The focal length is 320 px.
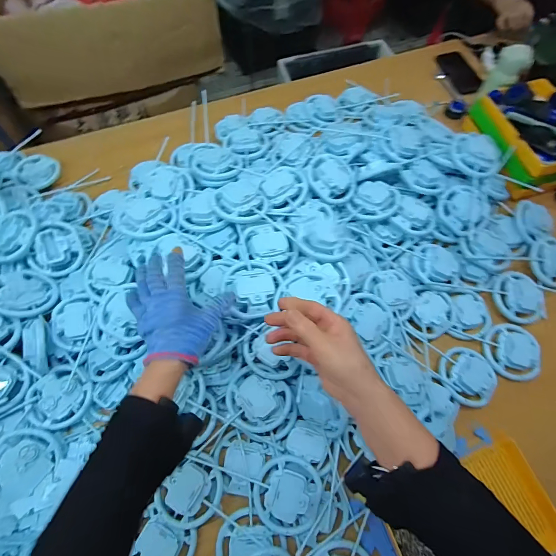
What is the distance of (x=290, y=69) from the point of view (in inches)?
62.35

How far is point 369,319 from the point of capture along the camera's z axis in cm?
52.8

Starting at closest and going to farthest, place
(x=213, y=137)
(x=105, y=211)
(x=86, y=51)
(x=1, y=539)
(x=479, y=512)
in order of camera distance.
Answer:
(x=479, y=512) < (x=1, y=539) < (x=105, y=211) < (x=213, y=137) < (x=86, y=51)

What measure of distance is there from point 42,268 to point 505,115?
1035 mm

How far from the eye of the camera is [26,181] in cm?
77.2

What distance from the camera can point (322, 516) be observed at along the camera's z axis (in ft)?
1.50

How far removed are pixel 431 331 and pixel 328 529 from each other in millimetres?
377

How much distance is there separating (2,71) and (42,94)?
0.10m

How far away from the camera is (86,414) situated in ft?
1.75

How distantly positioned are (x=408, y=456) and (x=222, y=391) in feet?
1.08

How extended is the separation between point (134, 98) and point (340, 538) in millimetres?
1437

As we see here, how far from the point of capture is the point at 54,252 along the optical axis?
1.996 feet

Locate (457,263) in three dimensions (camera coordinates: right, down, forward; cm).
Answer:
(36.6, -2.6, 65.4)

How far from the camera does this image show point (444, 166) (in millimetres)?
695

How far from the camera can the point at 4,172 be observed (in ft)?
2.48

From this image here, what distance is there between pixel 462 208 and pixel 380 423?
50.6 cm

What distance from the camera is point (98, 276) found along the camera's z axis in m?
0.57

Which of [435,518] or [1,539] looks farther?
[1,539]

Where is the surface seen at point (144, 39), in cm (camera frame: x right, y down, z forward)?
(-43.3, -76.5, 108.7)

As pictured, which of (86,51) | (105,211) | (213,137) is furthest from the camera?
(86,51)

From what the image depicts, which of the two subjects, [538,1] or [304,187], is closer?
[304,187]

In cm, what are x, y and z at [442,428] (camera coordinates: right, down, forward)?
(26.5, 24.6, 49.7)

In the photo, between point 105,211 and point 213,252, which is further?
point 105,211
